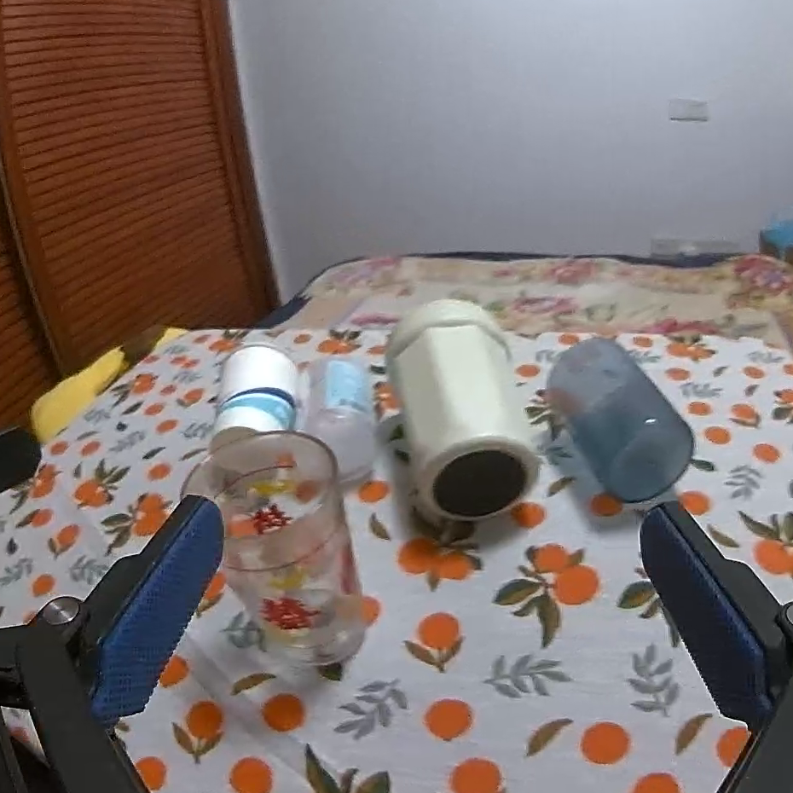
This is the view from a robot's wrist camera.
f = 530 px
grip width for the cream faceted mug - 7.0 centimeters
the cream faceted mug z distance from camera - 27.6 centimeters
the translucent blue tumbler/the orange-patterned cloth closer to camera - the orange-patterned cloth
